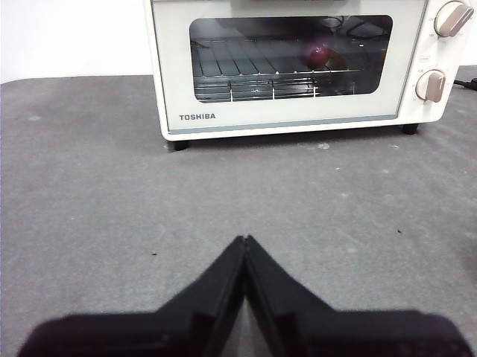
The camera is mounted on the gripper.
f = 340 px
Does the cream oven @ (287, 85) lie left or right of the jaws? right
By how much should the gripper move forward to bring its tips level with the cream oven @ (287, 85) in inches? 11.9
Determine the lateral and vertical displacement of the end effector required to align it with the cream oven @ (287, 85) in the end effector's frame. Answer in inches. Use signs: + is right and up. [1.9, 1.4]
